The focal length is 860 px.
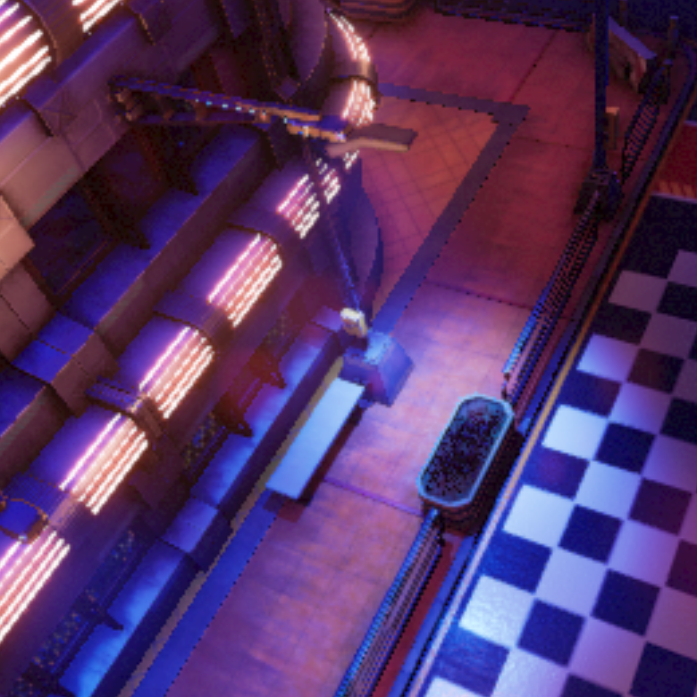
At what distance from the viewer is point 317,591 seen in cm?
1417

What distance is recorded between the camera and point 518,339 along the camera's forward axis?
49.2 feet

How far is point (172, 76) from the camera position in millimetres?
11431

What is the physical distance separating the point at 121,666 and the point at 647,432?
961 cm

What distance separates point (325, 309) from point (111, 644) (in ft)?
23.4

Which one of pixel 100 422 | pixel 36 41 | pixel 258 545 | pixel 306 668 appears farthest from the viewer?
pixel 258 545

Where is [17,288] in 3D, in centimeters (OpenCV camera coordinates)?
(-388, -69, 1072)

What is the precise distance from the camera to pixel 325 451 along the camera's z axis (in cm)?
1504

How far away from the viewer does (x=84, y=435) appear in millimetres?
11139

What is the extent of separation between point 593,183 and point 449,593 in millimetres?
9193

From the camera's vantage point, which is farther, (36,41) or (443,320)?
(443,320)

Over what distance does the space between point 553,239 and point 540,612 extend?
821 centimetres

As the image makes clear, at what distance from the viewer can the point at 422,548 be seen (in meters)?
13.2

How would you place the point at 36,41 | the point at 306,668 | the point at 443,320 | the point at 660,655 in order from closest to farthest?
1. the point at 36,41
2. the point at 660,655
3. the point at 306,668
4. the point at 443,320

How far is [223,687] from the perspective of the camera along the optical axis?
44.3 feet

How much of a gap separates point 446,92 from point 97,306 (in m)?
13.5

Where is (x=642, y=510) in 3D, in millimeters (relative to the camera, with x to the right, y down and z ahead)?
(4990, 2750, 13947)

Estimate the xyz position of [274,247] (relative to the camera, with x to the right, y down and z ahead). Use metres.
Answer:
(-1.02, -1.45, 12.85)

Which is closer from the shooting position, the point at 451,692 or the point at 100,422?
the point at 100,422

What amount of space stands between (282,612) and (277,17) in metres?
9.14

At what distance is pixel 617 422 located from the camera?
15123 mm

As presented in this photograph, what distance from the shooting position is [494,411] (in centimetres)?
1478

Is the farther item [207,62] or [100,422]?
[207,62]
